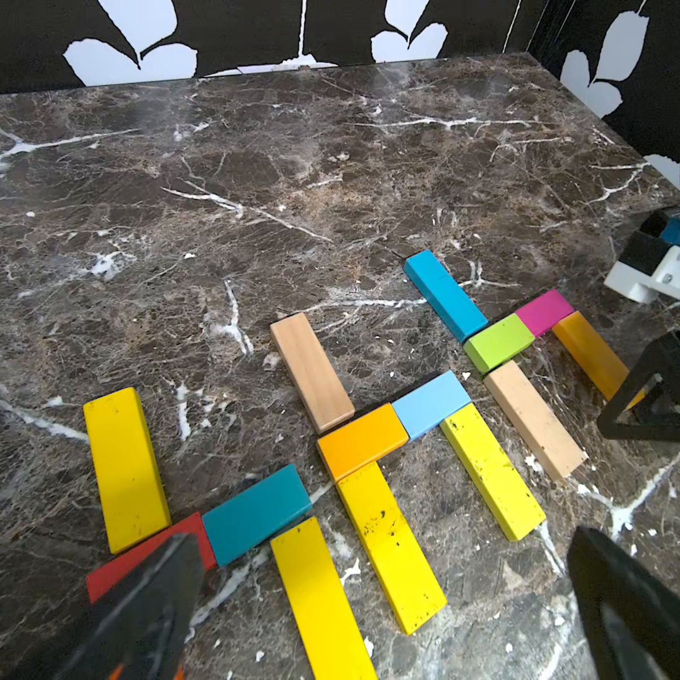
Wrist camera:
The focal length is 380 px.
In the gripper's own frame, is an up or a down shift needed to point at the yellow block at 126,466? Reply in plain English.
In the gripper's own frame, pointing straight at the yellow block at 126,466 requires the gripper to move down.
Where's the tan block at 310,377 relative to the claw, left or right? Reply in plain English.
Horizontally, the tan block at 310,377 is offset from the gripper to the left.
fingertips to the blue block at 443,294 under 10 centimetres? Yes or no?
no
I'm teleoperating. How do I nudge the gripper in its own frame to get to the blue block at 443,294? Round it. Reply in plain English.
The fingertips will meet the blue block at 443,294 after a gripper-frame move of 6 centimetres right, 4 centimetres down and 26 centimetres forward.
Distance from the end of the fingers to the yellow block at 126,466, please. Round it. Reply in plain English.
From the fingertips, the distance to the yellow block at 126,466 comes to 21 centimetres.
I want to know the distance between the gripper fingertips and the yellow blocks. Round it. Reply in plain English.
The distance separating the yellow blocks from the fingertips is 16 centimetres.
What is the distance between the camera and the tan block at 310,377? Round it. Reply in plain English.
The camera is separated from the tan block at 310,377 by 29 centimetres.
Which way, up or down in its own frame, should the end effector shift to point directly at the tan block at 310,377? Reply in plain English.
In the gripper frame, pointing straight at the tan block at 310,377 requires the gripper to move down.
